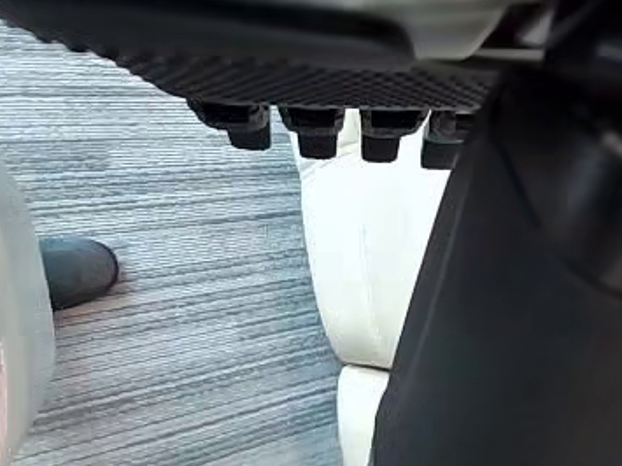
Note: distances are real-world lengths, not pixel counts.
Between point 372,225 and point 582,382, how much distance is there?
0.38 metres

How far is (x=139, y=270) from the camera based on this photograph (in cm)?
58.9

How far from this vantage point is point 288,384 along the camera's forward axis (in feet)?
2.08

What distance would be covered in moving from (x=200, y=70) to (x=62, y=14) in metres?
0.02

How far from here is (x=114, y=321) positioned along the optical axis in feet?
1.91

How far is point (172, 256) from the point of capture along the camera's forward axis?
60.1 cm

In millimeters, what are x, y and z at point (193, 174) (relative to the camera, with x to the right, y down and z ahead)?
(-134, -68, 614)

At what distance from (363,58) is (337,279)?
441 mm

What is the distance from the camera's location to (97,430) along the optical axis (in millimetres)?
570

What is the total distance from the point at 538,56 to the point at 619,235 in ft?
0.07

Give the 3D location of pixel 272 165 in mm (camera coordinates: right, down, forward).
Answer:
(-47, -83, 645)

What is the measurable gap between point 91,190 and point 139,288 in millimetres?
115

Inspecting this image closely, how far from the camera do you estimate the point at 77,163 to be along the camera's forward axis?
0.57m

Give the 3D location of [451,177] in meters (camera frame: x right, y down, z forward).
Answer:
(0.017, -0.007, 0.063)

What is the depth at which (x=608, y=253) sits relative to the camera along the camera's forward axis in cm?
4.4

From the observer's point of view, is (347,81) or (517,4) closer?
(517,4)

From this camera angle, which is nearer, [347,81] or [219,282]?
[347,81]

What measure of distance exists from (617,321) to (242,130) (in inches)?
3.69

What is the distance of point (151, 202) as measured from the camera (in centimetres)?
59.7

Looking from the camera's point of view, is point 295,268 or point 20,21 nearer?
point 20,21

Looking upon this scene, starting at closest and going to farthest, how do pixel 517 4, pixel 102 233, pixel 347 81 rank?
pixel 517 4, pixel 347 81, pixel 102 233

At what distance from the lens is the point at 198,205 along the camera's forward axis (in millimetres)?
613

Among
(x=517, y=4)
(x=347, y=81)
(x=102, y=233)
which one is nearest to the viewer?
(x=517, y=4)
